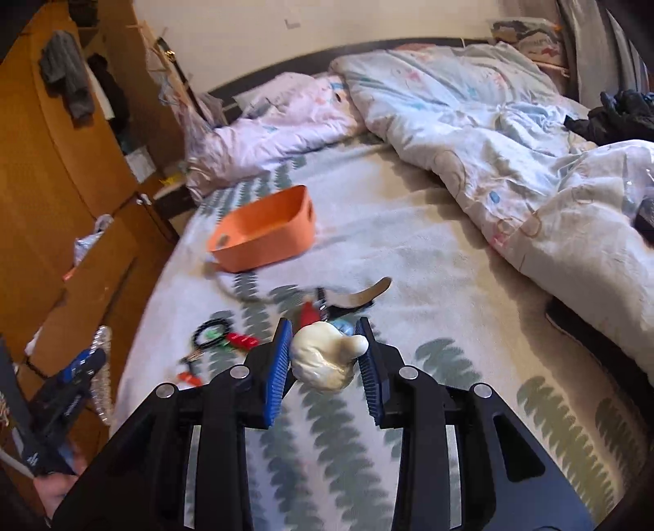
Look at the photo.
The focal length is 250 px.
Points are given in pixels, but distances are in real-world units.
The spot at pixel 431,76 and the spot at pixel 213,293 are 110.5 cm apart.
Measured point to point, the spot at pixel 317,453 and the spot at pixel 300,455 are 1.9 cm apart.
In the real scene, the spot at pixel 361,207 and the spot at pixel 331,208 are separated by 6.4 cm, point to point.
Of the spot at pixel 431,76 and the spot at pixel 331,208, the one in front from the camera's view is the spot at pixel 331,208.
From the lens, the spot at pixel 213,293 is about 42.8 cm away.
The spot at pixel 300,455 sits 19.2 cm from the camera.
